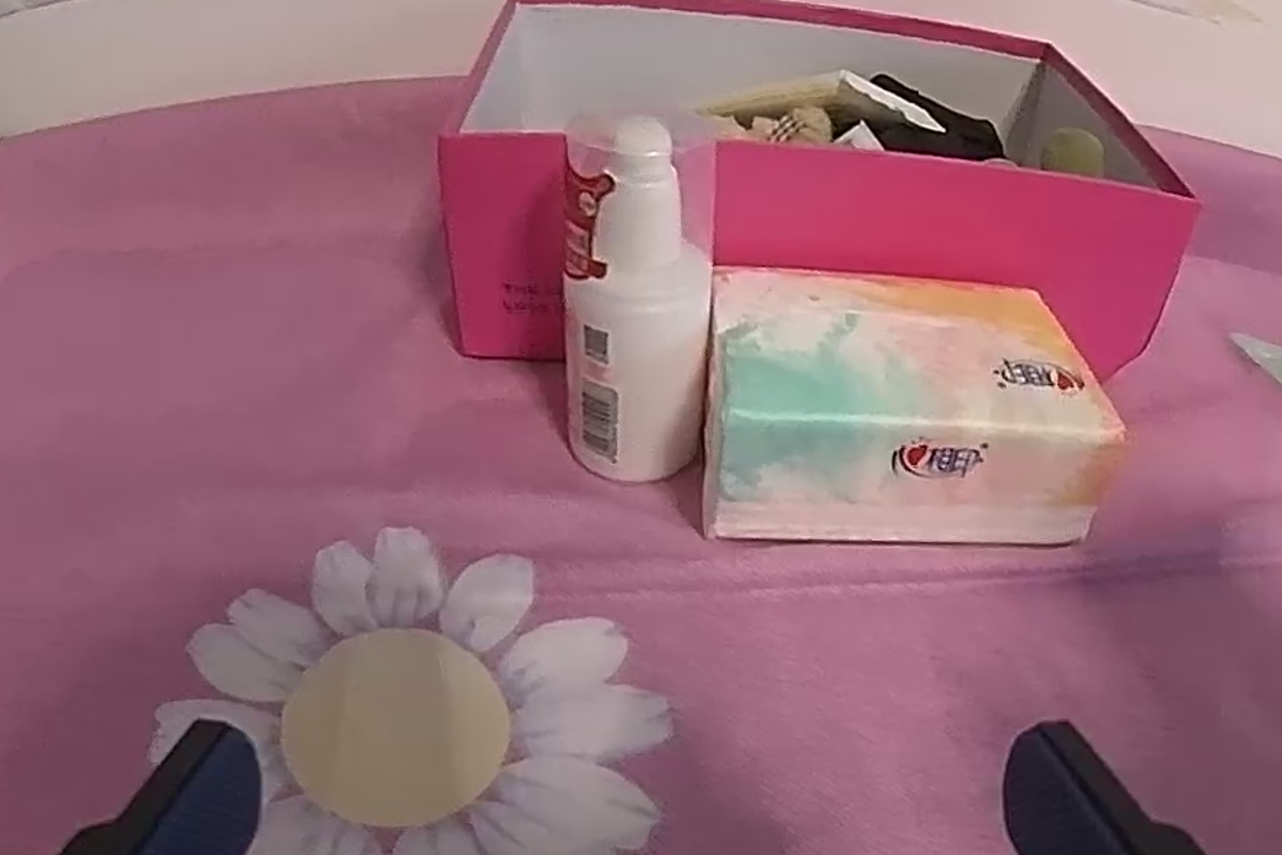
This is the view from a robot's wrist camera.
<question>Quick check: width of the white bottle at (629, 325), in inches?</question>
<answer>1.7 inches</answer>
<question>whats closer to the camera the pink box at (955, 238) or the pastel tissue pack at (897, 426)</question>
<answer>The pastel tissue pack</answer>
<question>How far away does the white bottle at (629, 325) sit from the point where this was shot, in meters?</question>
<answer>0.257 meters</answer>
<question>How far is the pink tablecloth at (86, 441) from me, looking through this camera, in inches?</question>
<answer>12.2 inches</answer>
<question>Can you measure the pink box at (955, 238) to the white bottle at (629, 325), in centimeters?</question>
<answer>12.8 centimeters</answer>
